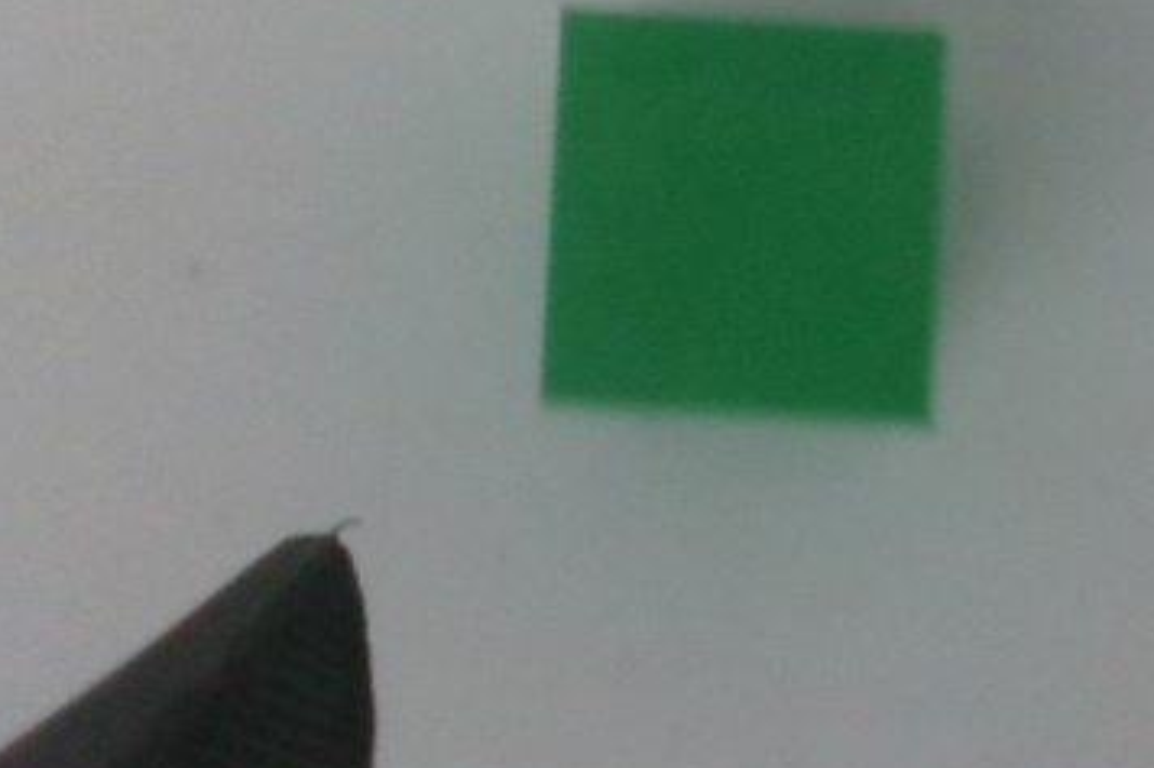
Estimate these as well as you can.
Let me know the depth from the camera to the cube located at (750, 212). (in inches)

7.1 inches

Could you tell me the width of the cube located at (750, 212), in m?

0.050 meters

